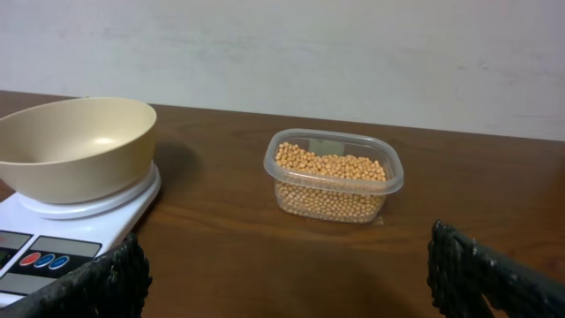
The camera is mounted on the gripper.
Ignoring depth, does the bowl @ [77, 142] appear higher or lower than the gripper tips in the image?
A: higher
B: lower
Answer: A: higher
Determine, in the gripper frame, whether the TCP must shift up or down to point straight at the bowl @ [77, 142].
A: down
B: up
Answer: A: down
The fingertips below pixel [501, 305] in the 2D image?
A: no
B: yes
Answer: A: no
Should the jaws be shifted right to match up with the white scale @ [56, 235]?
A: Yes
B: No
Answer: B: No
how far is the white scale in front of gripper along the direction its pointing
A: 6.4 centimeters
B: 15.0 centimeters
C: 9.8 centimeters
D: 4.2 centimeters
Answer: B: 15.0 centimeters
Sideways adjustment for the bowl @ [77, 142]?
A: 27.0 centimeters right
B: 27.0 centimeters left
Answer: B: 27.0 centimeters left
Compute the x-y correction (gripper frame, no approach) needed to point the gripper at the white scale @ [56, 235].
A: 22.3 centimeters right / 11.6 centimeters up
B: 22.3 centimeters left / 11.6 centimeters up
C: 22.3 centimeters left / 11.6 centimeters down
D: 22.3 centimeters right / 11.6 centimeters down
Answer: C: 22.3 centimeters left / 11.6 centimeters down
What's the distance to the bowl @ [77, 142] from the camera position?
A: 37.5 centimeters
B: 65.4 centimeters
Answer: A: 37.5 centimeters
